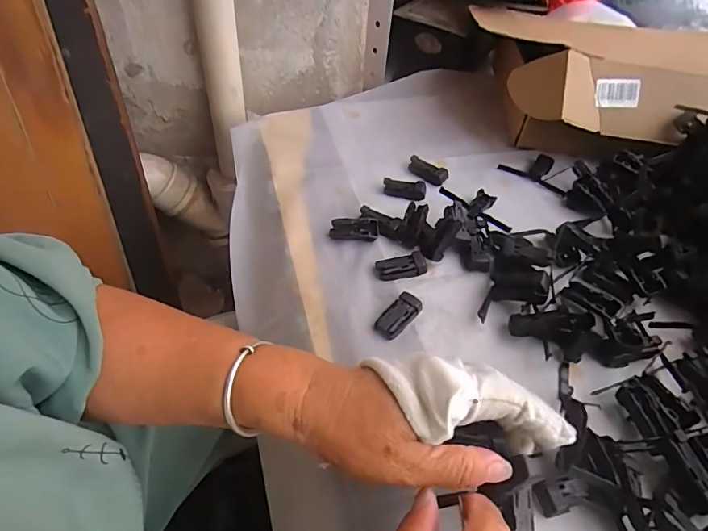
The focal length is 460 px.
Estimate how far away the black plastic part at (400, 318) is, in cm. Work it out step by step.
Edges: (416, 297), (380, 335)
True size ≈ 4.5 cm
Apparent size = √((416 - 380)² + (335 - 297)²) = 52 px
Depth = focal length · true size / apparent size = 460 · 4.5 / 52 = 39.8 cm
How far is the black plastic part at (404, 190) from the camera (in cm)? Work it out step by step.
Edges: (383, 187), (426, 191)
True size ≈ 4.8 cm
Apparent size = √((426 - 383)² + (191 - 187)²) = 43 px
Depth = focal length · true size / apparent size = 460 · 4.8 / 43 = 51.3 cm
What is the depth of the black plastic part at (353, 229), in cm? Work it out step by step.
Edges: (329, 229), (378, 231)
True size ≈ 4.9 cm
Apparent size = √((378 - 329)² + (231 - 229)²) = 49 px
Depth = focal length · true size / apparent size = 460 · 4.9 / 49 = 46.0 cm
